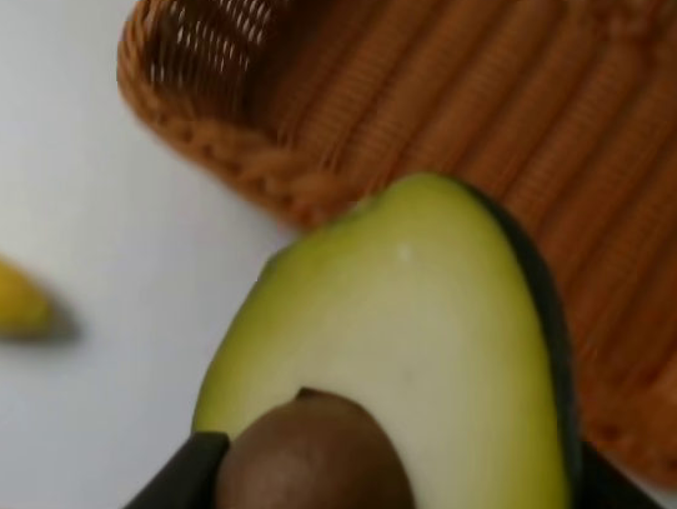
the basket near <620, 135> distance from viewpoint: 0.347 metres.
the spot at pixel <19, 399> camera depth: 0.347 metres.
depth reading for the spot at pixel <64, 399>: 0.346 metres.
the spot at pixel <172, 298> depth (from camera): 0.352 metres.
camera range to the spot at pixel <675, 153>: 0.344 metres.
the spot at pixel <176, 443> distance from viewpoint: 0.341 metres.
